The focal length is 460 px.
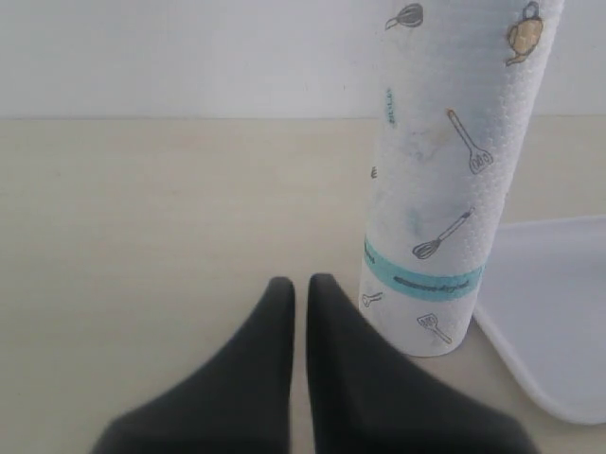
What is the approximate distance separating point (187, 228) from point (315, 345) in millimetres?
364

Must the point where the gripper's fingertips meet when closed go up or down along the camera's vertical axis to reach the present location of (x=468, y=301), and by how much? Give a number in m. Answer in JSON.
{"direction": "down", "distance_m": 0.031}

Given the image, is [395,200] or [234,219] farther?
[234,219]

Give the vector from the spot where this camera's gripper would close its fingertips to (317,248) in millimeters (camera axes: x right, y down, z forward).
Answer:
(13, 7, 306)

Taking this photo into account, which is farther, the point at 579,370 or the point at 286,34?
the point at 286,34

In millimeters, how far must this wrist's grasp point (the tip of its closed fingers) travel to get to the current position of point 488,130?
158

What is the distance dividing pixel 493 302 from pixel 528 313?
0.025 meters

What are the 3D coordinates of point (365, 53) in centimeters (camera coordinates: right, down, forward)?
(8.6, -20.5, 62.8)

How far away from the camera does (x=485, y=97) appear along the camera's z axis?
220 mm

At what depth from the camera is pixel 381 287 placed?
0.308 metres

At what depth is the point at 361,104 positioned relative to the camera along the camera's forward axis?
668mm

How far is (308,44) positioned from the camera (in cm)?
61.6

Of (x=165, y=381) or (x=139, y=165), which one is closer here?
(x=165, y=381)

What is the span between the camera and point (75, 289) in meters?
0.372

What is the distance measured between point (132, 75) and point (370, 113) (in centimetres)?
33.1

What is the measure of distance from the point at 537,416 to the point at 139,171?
44.3 cm

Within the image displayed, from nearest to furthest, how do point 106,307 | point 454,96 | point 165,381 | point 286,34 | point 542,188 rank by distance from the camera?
1. point 454,96
2. point 165,381
3. point 106,307
4. point 542,188
5. point 286,34

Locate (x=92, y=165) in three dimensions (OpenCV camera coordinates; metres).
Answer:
(-0.241, -0.047, 0.542)

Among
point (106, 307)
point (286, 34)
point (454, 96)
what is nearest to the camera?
point (454, 96)

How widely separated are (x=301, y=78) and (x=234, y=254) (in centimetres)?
32.0

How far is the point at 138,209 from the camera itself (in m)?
0.469

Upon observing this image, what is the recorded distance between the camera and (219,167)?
54.7cm

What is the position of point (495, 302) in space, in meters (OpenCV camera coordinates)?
(0.153, 0.076, 0.370)

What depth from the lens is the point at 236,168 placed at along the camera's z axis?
546 mm

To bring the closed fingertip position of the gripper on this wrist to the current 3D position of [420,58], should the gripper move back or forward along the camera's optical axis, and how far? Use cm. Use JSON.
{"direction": "forward", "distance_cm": 10.3}

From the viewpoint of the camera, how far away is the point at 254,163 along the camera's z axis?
56.1cm

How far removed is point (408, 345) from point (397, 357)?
0.260 m
